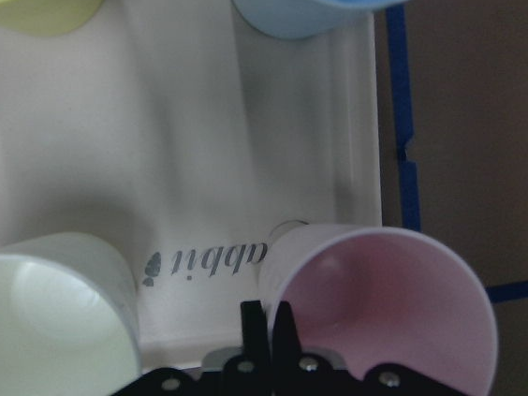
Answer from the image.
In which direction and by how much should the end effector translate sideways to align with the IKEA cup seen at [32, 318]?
Left: 103 mm.

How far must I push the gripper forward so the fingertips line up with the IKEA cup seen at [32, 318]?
~36 mm.

